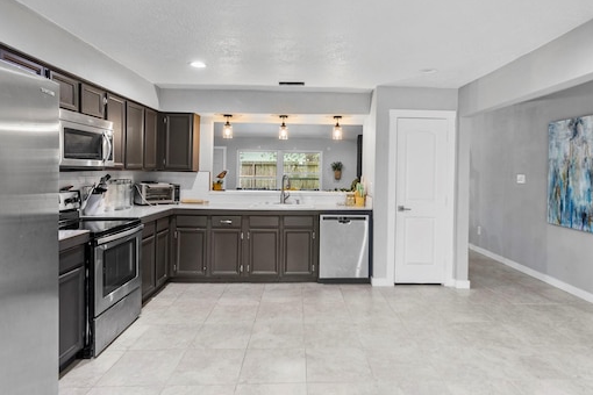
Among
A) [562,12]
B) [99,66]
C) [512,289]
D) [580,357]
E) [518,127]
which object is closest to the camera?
[562,12]

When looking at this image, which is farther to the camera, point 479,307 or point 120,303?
point 479,307

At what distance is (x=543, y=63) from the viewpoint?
2950 millimetres

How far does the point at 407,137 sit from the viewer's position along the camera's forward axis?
455 centimetres

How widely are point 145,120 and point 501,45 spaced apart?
12.3 feet

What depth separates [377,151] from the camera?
455cm

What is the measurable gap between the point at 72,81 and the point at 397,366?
3280 millimetres

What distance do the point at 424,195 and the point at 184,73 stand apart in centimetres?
307

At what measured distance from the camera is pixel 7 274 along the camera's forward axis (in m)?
1.35

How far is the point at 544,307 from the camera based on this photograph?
12.6ft

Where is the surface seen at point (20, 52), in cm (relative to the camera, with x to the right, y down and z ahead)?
(-178, -94, 256)

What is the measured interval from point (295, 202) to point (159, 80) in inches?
90.6

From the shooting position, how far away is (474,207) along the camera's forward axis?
21.1ft

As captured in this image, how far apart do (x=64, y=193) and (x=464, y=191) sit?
4.19m

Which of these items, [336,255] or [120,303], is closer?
[120,303]

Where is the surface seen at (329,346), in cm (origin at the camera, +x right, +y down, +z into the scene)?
(26, 113, 301)

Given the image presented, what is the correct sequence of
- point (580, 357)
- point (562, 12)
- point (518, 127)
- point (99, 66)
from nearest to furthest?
point (562, 12) < point (580, 357) < point (99, 66) < point (518, 127)

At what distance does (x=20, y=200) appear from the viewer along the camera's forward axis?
1.38 m

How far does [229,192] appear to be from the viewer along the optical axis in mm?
5422

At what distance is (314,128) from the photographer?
7648mm

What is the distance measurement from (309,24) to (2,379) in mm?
2448

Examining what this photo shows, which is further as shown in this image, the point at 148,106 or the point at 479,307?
the point at 148,106

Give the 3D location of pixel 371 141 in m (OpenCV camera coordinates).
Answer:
(0.95, -0.71, 4.79)
